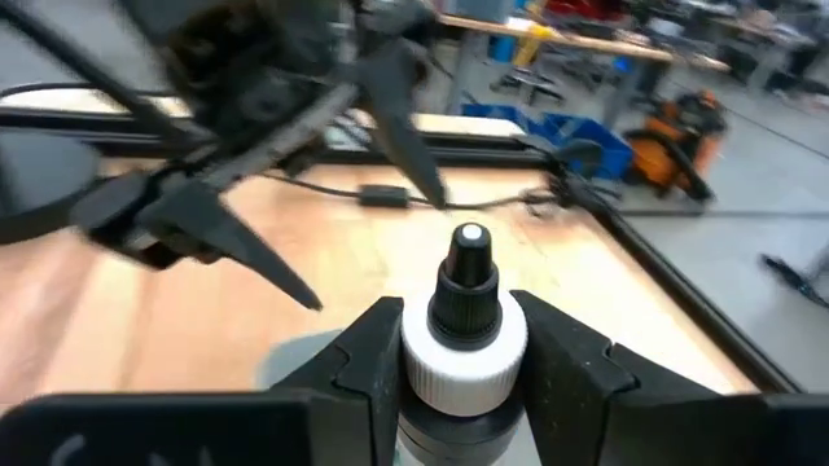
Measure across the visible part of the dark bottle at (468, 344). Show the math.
True span ~ 2.5 cm
Opposite edges: (404, 342), (525, 347)
Span in pixels = sqrt((525 - 404)**2 + (347 - 342)**2) = 121 px
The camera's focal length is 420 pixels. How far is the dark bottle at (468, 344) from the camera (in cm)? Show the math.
Depth = focal length * true span / span in pixels = 420 * 2.5 / 121 = 8.7 cm
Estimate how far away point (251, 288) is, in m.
0.349
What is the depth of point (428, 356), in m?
0.083
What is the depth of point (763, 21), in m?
3.916
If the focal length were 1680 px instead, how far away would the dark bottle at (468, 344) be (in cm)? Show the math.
Depth = focal length * true span / span in pixels = 1680 * 2.5 / 121 = 34.7 cm
